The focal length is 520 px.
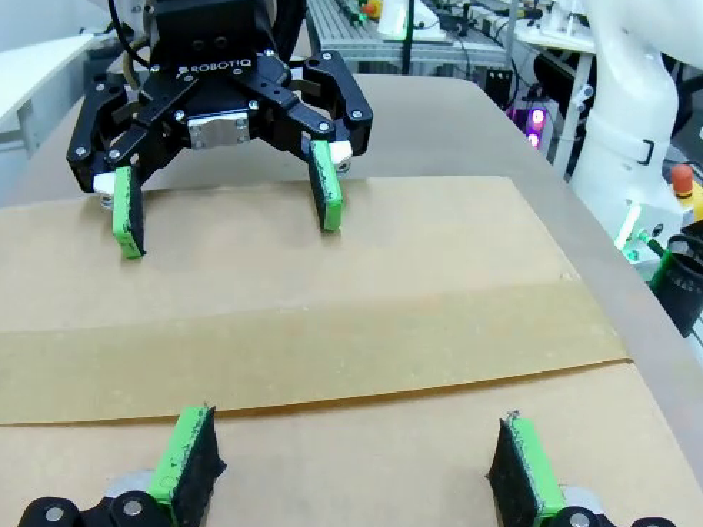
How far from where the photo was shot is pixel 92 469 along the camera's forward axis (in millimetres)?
138

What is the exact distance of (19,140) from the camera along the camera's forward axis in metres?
0.883

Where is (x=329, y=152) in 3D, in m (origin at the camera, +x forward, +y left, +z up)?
(0.238, 0.010, 0.052)

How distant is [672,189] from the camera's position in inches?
26.91

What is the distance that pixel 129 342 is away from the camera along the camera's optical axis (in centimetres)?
18.2

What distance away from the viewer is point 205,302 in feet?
0.661

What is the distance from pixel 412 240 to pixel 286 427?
11.4 centimetres

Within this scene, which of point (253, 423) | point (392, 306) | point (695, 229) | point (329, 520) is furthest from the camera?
point (695, 229)

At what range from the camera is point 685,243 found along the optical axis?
57.2 cm

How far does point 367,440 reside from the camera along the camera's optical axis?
15.4cm

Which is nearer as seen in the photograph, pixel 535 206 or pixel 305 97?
pixel 305 97

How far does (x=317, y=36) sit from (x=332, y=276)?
154.1cm

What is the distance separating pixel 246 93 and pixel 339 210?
8.5 centimetres

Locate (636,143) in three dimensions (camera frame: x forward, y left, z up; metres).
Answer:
(0.560, -0.349, 0.151)

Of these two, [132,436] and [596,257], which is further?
[596,257]

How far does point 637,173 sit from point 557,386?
52.6cm

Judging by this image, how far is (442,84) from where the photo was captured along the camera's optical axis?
0.738 metres

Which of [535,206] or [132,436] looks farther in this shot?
[535,206]

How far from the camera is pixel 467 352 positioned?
184 millimetres

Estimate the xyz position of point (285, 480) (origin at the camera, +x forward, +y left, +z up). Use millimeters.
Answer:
(141, 19, -63)

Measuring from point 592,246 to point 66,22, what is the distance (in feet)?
9.354

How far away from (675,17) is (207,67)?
0.492 meters

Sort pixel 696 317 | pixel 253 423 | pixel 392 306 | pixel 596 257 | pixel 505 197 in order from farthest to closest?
pixel 696 317, pixel 596 257, pixel 505 197, pixel 392 306, pixel 253 423
